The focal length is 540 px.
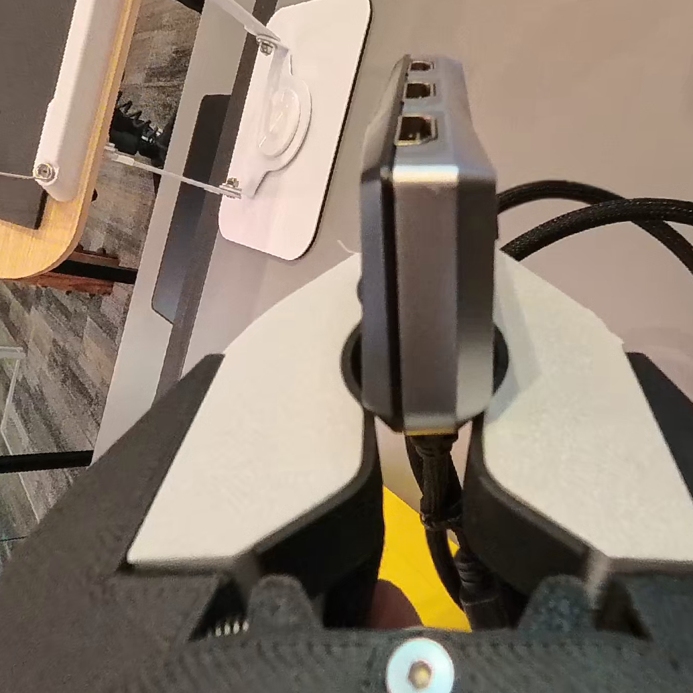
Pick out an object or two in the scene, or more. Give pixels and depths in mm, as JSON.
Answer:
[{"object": "dark grey HDMI switch", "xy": [425, 249], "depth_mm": 65}, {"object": "white stand", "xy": [297, 131], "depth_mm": 458}, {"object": "yellow bin", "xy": [408, 555], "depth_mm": 314}]

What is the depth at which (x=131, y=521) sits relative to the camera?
0.073 metres

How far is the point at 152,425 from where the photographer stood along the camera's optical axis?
8.6cm

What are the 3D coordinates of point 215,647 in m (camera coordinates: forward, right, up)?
(0.056, -0.012, -0.028)

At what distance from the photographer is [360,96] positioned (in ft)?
1.341

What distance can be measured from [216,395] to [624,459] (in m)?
0.062

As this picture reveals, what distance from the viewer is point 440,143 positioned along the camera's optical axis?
0.225 ft

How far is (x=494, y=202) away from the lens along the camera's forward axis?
0.206 ft

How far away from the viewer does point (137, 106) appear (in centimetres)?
271.0

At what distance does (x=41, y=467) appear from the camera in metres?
1.826

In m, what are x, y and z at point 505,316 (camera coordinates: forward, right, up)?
(0.098, 0.031, 0.006)

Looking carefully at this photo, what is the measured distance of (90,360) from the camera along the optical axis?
2.992 metres
